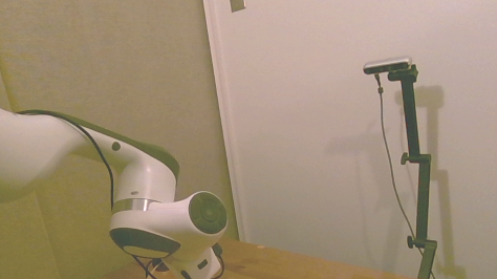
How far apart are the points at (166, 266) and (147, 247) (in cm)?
24.3
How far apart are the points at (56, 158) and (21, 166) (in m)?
0.05
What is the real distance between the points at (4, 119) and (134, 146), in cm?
20.8
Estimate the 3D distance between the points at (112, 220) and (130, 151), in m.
0.11
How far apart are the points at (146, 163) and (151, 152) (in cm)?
2.1
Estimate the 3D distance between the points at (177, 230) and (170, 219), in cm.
2.0
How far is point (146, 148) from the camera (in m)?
0.66
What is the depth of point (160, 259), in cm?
84.8
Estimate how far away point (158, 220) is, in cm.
61.5
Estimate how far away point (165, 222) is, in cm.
61.6
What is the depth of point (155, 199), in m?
0.63
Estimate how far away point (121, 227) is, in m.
0.61
